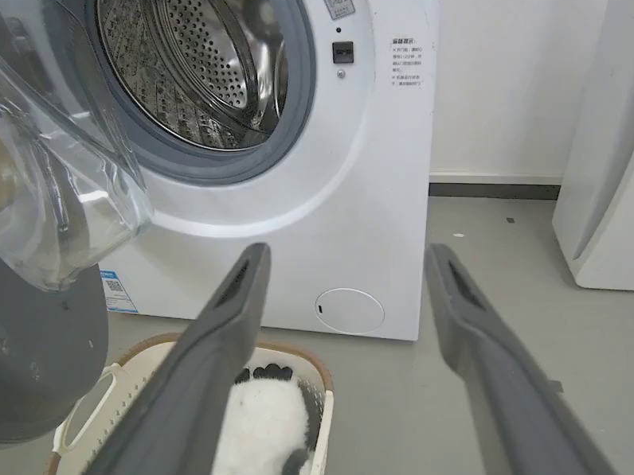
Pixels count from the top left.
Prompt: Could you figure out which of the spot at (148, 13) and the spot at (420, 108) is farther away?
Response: The spot at (148, 13)

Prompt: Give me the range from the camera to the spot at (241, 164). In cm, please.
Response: About 52.9 cm

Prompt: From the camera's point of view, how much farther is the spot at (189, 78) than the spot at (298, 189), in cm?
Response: About 29.5 cm

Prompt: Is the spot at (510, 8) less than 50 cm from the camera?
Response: No

